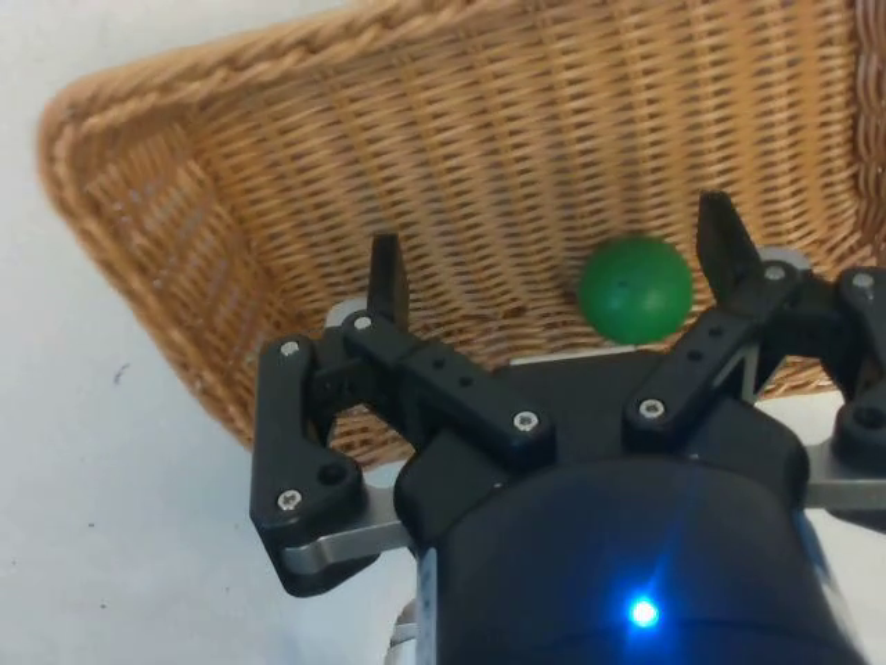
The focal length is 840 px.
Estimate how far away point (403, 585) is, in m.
0.528
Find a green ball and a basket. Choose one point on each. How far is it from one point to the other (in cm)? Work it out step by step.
Green ball: at (634, 290), depth ≈ 32.2 cm
Basket: at (226, 173), depth ≈ 32.4 cm
Difference across the image ≈ 16.3 cm
Depth difference = 32.4 − 32.2 = 0.2 cm
Total distance = √(difference across the image² + depth difference²) = √(16.3² + 0.2²) = 16.3 cm
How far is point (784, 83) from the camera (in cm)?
30.1
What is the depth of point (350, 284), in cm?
35.7
